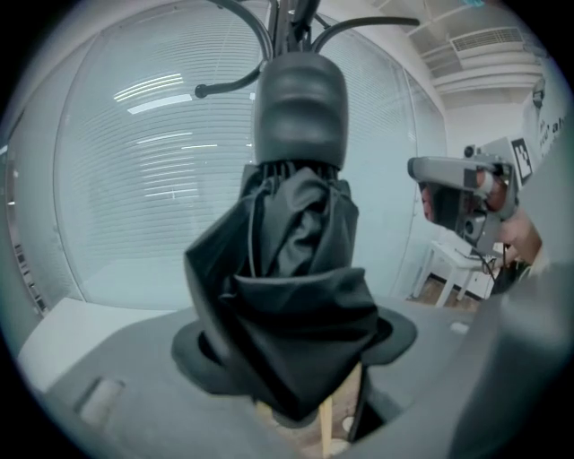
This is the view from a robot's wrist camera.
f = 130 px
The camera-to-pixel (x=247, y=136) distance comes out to 43.9 centimeters.
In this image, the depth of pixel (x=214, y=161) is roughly 42.7 centimeters.
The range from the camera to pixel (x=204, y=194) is 44.6 centimeters.
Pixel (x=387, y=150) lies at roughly 68.6 centimeters from the camera.
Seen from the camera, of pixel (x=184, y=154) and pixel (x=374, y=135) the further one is pixel (x=374, y=135).
